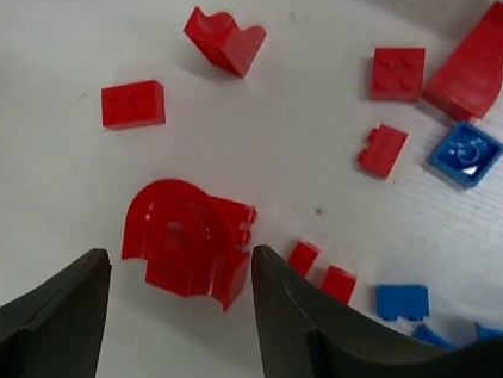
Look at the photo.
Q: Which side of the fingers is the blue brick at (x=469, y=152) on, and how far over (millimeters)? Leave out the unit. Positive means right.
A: +91
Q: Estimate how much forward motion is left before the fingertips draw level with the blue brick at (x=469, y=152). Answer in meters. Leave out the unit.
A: 0.024
